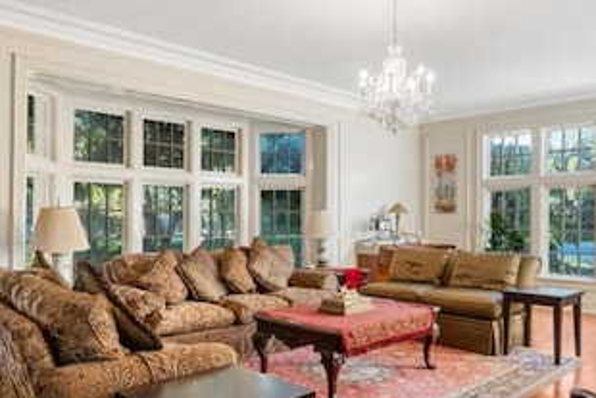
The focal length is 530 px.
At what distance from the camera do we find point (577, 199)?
761cm

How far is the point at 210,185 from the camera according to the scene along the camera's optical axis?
7119mm

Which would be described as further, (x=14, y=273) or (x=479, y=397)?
(x=479, y=397)

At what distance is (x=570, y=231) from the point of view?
764cm

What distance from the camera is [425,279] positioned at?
5.74 m

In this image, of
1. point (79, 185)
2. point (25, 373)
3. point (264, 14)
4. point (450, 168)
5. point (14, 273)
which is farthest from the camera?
point (450, 168)

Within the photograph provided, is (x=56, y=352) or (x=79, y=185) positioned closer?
(x=56, y=352)

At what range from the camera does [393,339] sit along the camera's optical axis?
3854 mm

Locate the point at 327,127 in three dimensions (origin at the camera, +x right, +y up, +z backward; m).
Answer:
(0.39, 0.96, -7.33)

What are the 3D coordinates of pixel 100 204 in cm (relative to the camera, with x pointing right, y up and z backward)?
(-233, -8, -609)

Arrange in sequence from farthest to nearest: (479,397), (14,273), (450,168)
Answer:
(450,168) → (479,397) → (14,273)

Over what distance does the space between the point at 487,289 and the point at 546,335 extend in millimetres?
1118

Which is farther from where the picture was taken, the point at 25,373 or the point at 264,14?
the point at 264,14

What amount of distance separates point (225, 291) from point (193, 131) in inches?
105

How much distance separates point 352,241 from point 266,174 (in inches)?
62.3

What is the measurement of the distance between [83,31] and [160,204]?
2.44 meters

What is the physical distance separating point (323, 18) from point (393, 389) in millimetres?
3117

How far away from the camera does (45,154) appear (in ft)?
18.2

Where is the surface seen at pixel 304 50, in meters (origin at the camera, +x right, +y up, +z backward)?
(0.05, 1.53, -5.59)

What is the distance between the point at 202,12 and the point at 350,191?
381 cm

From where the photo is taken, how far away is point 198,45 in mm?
5340

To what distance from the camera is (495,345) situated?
15.6 ft

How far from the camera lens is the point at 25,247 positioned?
15.6ft
